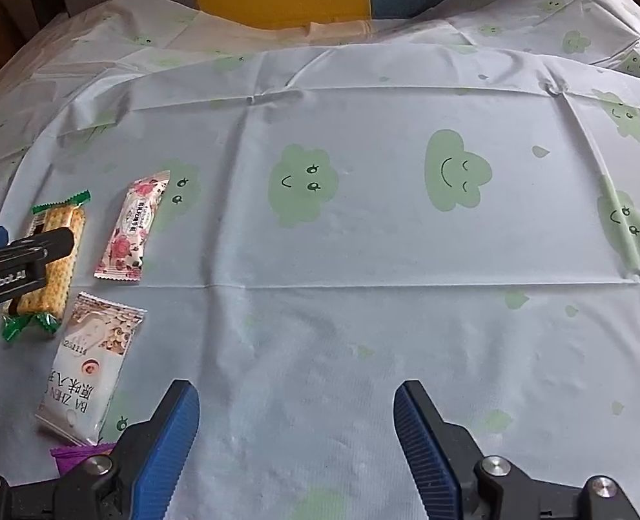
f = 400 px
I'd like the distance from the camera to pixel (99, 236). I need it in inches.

9.8 inches

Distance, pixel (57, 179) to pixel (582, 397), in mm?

407 millimetres

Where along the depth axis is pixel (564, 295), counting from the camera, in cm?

18.7 centimetres

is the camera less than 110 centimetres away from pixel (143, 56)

Yes

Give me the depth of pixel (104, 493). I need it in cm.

6.4 centimetres

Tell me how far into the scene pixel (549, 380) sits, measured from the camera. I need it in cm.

16.7 centimetres

